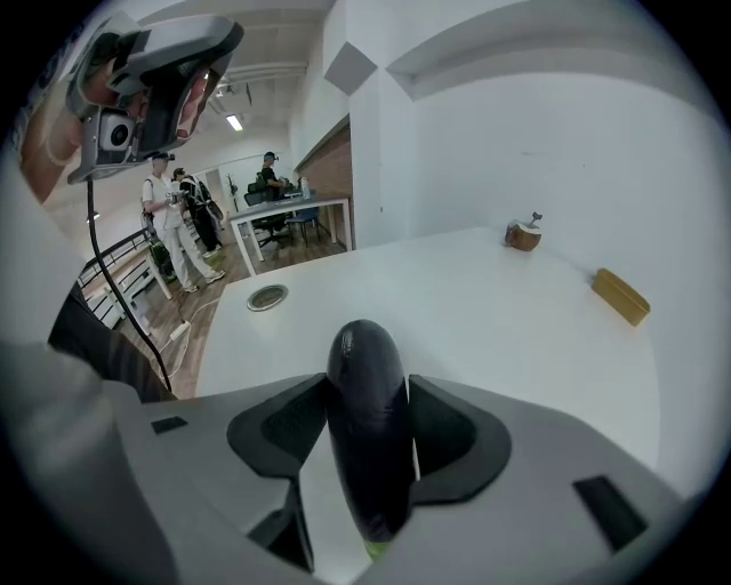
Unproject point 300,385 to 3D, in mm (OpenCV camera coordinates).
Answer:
(-38, 54, 87)

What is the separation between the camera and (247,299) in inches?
10.19

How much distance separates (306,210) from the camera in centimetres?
275.0

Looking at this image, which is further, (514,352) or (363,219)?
(363,219)

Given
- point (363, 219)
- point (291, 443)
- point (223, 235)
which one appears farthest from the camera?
point (223, 235)

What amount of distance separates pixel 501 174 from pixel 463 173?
7.04 inches

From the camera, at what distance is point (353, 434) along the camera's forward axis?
0.258ft

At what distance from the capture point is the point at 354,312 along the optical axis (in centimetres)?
23.4

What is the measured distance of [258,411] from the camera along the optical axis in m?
0.054

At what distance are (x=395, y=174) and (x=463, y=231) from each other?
0.574 m

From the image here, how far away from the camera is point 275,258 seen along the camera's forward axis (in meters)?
2.540

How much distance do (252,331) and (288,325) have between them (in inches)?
2.04

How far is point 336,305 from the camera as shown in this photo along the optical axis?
0.806 feet

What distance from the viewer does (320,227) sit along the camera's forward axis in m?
3.647

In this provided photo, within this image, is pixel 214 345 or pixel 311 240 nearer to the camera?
pixel 214 345

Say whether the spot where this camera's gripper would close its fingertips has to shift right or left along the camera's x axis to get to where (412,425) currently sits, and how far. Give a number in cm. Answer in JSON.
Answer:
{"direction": "right", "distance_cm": 3.5}

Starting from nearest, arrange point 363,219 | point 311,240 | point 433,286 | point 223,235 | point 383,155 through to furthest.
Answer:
1. point 433,286
2. point 383,155
3. point 363,219
4. point 311,240
5. point 223,235

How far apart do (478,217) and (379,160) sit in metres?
0.582

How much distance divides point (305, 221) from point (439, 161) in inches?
97.89

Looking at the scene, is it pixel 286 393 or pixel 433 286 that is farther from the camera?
pixel 433 286

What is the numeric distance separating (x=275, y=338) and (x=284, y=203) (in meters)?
1.879

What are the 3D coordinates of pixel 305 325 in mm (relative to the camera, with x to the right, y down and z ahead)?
(-82, 45, 217)

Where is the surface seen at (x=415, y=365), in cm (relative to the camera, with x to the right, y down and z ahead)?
(4.8, 7.6, 16.5)

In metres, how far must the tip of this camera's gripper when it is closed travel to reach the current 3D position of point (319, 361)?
0.083

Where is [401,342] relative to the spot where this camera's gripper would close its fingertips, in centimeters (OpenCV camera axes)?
(4.5, 0.6, 8.4)

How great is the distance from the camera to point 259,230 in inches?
119.29

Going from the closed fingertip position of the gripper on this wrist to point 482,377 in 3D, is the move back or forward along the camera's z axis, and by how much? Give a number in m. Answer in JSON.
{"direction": "forward", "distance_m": 0.039}
